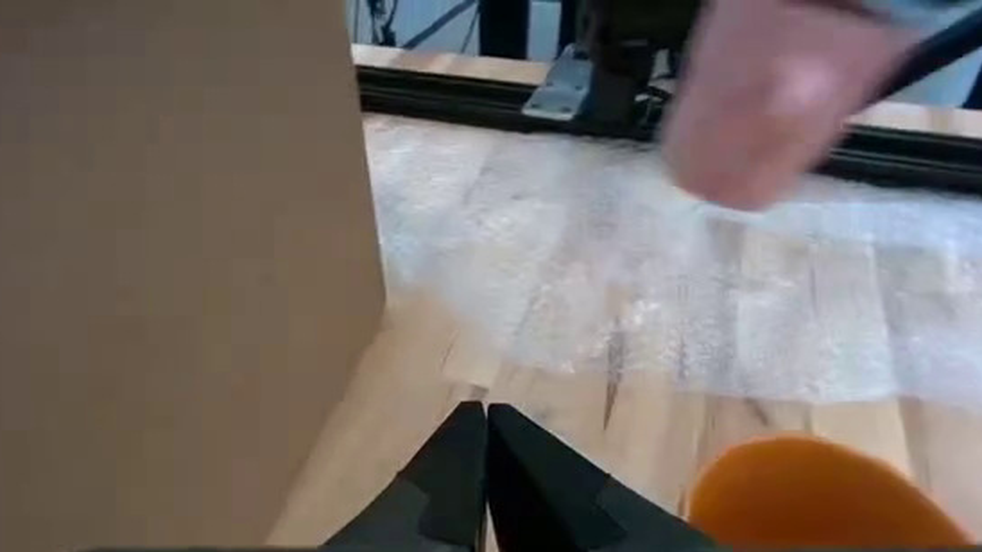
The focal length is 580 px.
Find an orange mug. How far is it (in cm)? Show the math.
Location: (792, 493)
Edges: (690, 495), (919, 490)
Apparent size = √((919 − 690)² + (495 − 490)²) = 229 px
Physical size ≈ 8.0 cm
Depth = focal length × physical size ÷ apparent size = 580 × 8.0 ÷ 229 = 20.3 cm
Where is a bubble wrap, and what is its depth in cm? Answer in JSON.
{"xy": [823, 301], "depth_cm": 39.5}
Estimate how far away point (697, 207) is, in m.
0.48
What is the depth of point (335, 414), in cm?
34.2
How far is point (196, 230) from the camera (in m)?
0.20
